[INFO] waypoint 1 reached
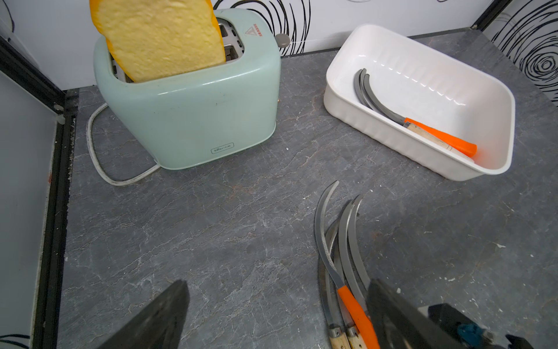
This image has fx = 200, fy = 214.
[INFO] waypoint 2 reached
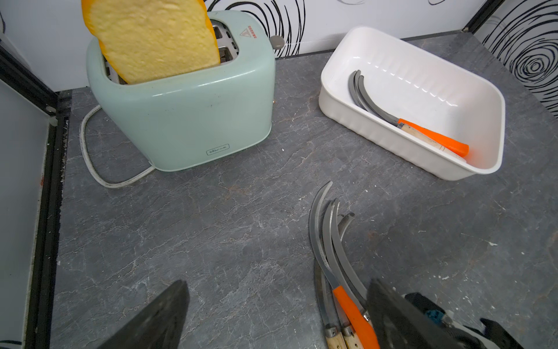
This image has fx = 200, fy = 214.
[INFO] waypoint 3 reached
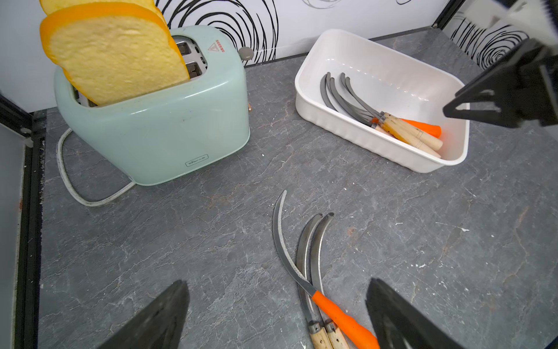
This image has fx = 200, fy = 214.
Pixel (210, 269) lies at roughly 310 millimeters from the camera.
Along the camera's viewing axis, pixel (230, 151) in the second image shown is 347 millimeters out.
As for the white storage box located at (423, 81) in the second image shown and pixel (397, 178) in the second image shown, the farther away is the white storage box located at (423, 81) in the second image shown.
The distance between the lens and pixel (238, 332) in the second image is 270 millimeters.
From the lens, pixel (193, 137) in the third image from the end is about 282 millimeters away.
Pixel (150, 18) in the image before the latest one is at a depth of 172 millimeters.
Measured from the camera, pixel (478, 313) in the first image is 305 millimeters away.
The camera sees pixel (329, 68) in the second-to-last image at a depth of 402 millimeters.
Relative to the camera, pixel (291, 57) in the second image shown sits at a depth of 520 millimeters.
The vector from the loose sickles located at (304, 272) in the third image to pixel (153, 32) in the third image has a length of 344 millimeters.
